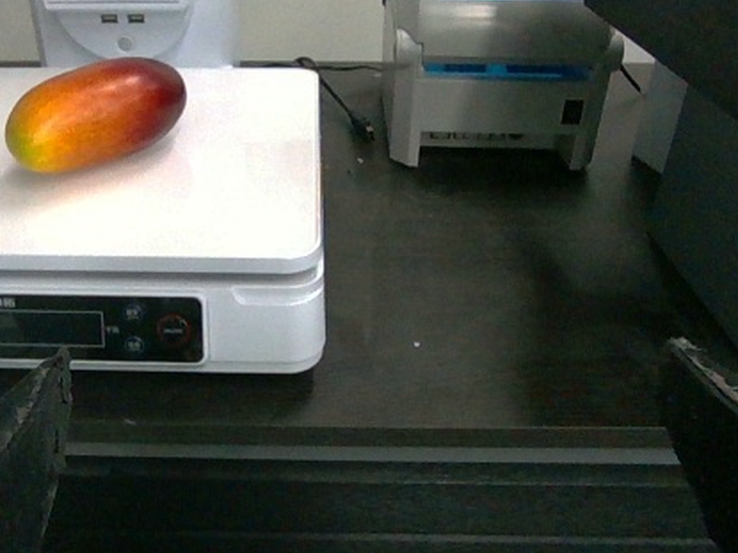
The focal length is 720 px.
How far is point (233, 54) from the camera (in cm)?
70.3
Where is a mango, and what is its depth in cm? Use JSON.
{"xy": [104, 111], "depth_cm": 41.5}
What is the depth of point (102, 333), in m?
0.370
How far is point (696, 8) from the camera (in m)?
0.355
